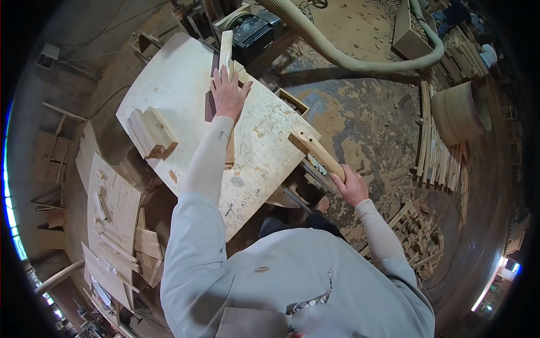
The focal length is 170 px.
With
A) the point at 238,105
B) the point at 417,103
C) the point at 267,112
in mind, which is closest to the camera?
the point at 238,105

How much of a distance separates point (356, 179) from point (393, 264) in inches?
11.47

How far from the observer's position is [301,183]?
0.806 metres

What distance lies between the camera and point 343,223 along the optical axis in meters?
1.500

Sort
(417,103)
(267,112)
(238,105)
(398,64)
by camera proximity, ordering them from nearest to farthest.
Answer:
(238,105) → (267,112) → (398,64) → (417,103)

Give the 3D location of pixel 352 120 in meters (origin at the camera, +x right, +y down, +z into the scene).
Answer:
(0.768, -0.470, 1.473)

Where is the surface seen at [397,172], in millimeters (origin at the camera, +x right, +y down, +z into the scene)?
(1326, 21, 1476)

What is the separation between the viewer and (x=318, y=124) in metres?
1.471

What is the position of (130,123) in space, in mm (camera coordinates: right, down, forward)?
(-528, -175, 477)

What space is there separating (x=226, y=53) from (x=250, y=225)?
4.414 ft

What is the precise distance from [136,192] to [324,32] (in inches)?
89.61

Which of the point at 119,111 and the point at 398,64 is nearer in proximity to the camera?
the point at 119,111

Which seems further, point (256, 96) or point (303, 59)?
point (303, 59)

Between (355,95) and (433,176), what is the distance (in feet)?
4.366

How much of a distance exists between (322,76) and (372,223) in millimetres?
1469

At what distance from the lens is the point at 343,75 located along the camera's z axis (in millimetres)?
1362

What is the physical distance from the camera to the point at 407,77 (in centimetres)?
150.3

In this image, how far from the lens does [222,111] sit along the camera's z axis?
1.564 ft

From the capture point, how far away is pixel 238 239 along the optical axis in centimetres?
164.2

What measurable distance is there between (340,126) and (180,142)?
1.361 metres

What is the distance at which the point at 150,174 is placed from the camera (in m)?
0.967

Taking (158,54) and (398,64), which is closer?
(158,54)

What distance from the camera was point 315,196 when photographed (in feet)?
2.676
